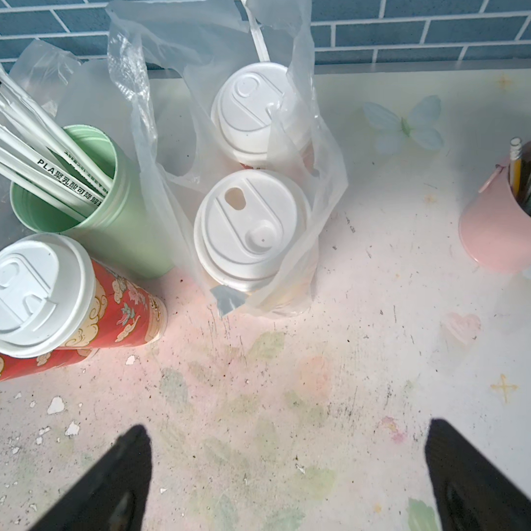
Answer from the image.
If the camera rolled a full turn around its lens axis, which side of the image would the bag at column 173, row 22 be on, left or right?
left
If the gripper is at the image centre, which way, left or right, must it move in the image to reach the pink cup at column 505, row 240?
right
Is pulling the mint-green cup at column 117, row 236 to the left in the photo a way to move it away from the pink cup at column 505, row 240?
yes
To make the mint-green cup at column 117, row 236 bump the adjoining straw cup at column 254, row 211 by a sideways shove, should the shove go rightward or leftward, as the camera sees it?
rightward
